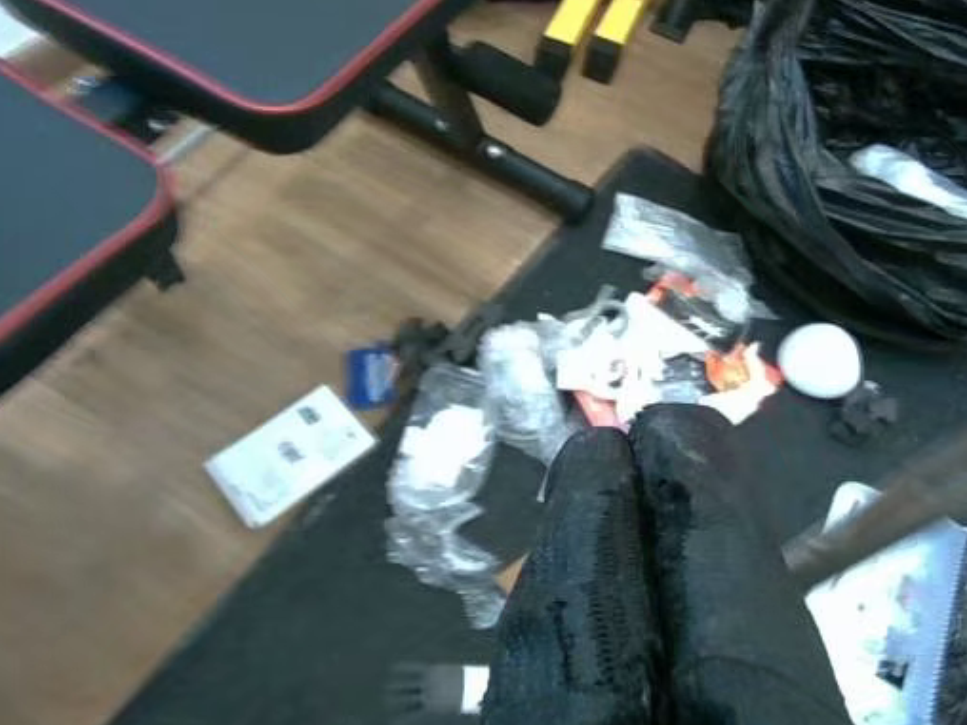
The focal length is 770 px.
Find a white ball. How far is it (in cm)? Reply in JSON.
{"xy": [819, 360], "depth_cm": 93.8}
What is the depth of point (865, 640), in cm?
80.2
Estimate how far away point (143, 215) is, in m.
0.411
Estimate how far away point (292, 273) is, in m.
0.931
